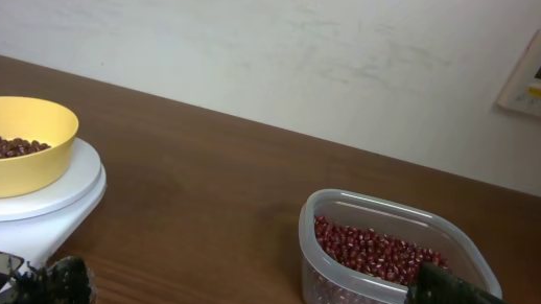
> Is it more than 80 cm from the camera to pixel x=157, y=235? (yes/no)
No.
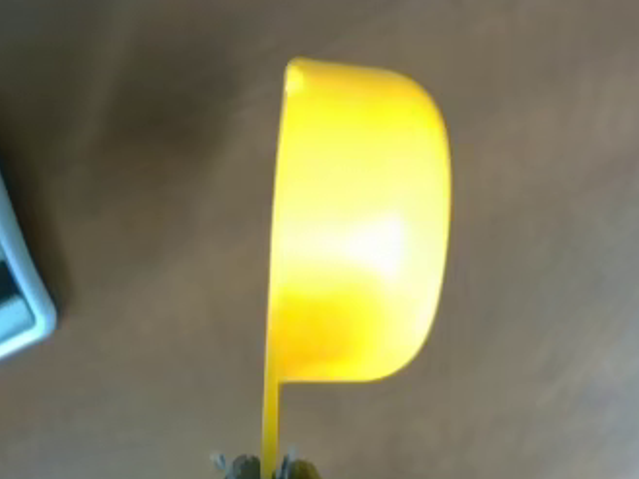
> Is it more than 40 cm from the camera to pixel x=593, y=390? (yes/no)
No.
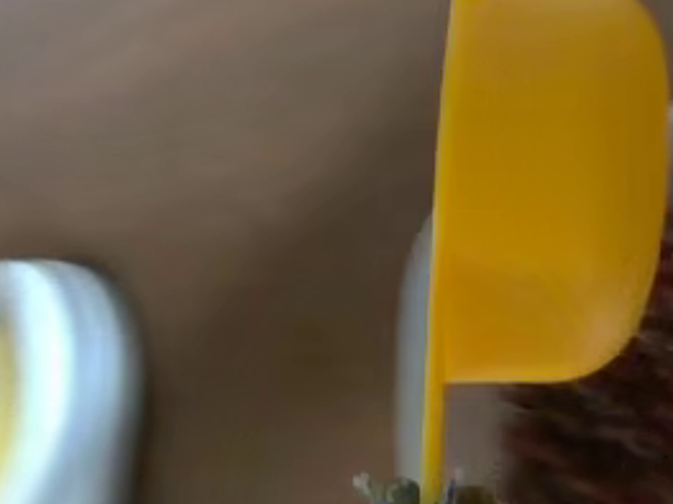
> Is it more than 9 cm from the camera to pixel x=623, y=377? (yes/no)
Yes.
